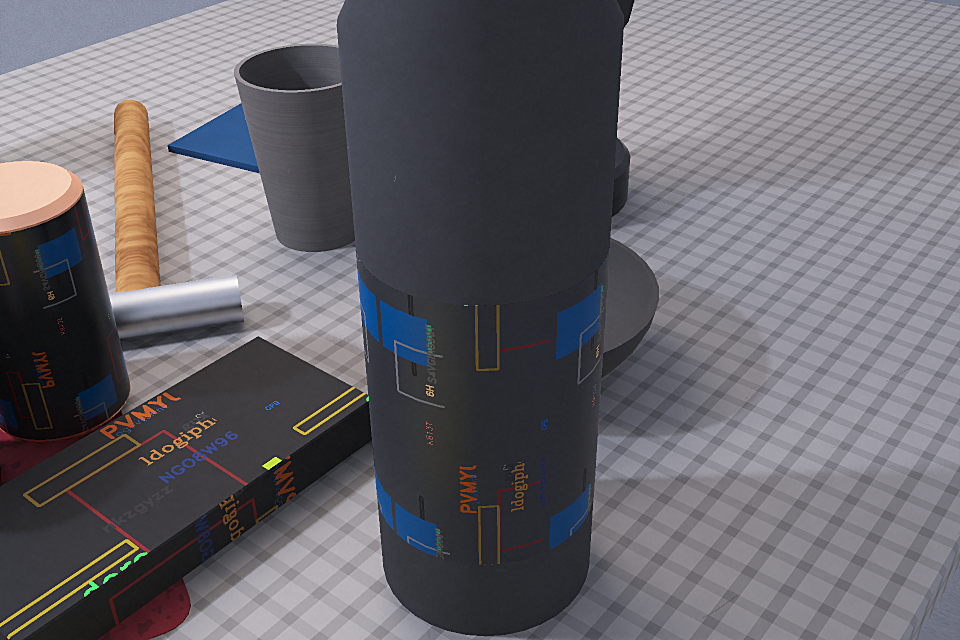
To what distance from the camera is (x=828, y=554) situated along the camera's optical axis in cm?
46.0

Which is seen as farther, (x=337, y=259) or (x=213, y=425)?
(x=337, y=259)

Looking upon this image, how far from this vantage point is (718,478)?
0.500 m

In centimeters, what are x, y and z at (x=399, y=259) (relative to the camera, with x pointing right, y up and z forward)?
(-2.5, 1.9, 34.0)

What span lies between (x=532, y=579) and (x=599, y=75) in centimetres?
19.7

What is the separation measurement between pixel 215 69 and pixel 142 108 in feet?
0.461

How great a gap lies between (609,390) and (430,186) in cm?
26.1

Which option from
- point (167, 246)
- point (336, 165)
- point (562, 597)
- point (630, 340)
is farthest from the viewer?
point (167, 246)

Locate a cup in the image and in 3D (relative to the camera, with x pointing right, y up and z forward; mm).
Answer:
(300, 142), at (-104, 103, 626)

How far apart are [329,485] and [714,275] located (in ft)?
0.910

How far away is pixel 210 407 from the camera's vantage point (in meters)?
0.508

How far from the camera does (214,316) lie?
1.947 ft

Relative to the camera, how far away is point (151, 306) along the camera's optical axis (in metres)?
0.584

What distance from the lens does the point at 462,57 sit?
0.972 ft

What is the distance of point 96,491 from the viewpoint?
46.1cm

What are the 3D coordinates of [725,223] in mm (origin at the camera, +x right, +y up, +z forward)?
(159, 63, 701)

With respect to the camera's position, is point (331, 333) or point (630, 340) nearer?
point (630, 340)

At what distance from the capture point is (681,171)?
0.765 metres
